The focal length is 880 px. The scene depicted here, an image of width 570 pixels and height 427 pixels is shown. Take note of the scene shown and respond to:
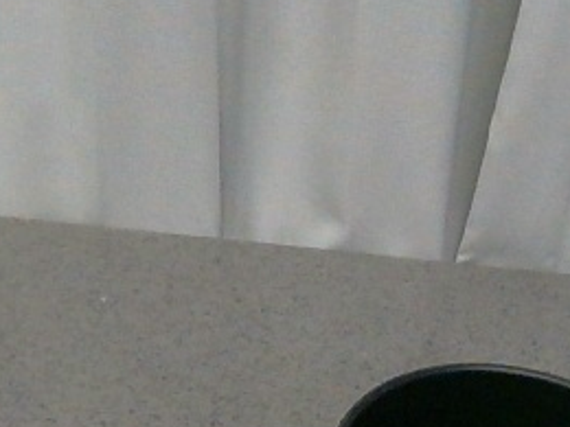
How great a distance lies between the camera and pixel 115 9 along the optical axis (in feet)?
2.165

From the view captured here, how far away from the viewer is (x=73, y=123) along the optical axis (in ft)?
2.330

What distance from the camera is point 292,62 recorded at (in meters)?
0.673

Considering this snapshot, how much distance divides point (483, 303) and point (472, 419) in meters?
0.228

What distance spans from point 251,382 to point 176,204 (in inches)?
8.32

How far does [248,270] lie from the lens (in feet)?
2.276

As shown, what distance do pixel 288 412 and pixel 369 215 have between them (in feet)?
0.728

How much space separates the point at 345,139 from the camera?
2.267ft

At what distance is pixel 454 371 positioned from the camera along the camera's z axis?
0.437m

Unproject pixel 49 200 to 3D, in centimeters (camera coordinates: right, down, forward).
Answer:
(-19.8, -1.0, 74.5)

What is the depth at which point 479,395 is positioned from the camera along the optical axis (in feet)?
1.458

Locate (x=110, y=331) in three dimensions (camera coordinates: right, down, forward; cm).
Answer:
(-12.2, 8.3, 61.0)

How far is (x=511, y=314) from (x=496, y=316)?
0.013 metres

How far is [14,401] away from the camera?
537 mm

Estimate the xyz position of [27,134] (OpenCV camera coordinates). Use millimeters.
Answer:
(-207, -62, 721)

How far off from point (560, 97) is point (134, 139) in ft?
1.060

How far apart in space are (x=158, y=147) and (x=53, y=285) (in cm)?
13.8

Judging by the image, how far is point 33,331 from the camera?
1.990 feet
